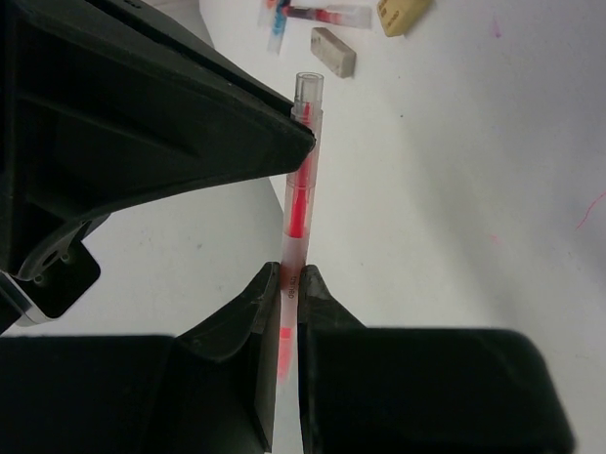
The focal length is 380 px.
[request] Can you tell how far the spot at 368,289 is from the camera (m)?
[reply] I'd say 0.394 meters.
[request] The spot at 342,90 and the spot at 566,223: which is further from the camera?
[reply] The spot at 342,90 sits farther back.
[request] Camera-to-spot at 380,84 range (m)?
[reply] Maybe 0.274 meters.
[request] Can you measure the spot at 368,289 to the spot at 45,113 (m)?
[reply] 0.333 meters
[request] need distance the spot at 342,90 to the spot at 434,227
In m, please.
[reply] approx 0.143 meters
[request] hey which is further back, the spot at 539,103 or the spot at 434,227
[reply] The spot at 434,227 is the more distant one.
